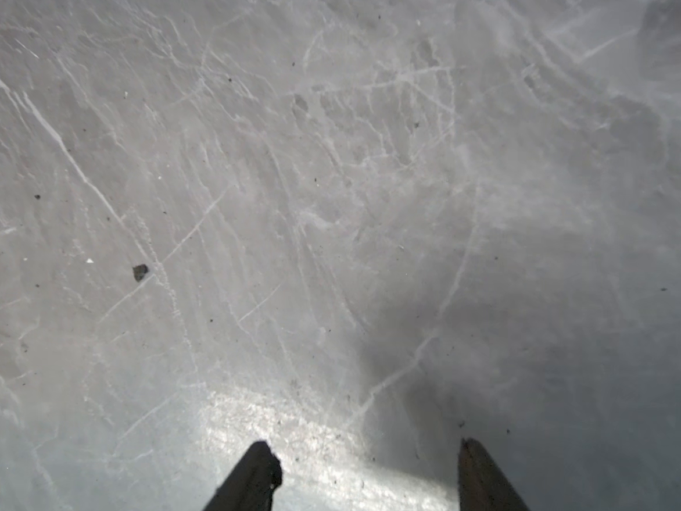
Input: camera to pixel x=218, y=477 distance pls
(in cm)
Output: 15.5 centimeters.
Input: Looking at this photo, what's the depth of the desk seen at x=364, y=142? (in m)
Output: Roughly 0.144 meters from the viewpoint.
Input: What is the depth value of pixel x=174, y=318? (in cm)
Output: 16.4 centimeters from the camera.
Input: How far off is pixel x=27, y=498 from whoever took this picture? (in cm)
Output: It's 18.0 centimeters away.
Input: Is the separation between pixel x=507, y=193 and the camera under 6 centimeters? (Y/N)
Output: N.
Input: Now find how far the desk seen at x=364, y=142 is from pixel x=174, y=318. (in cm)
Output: Somewhere around 10.0 centimeters.
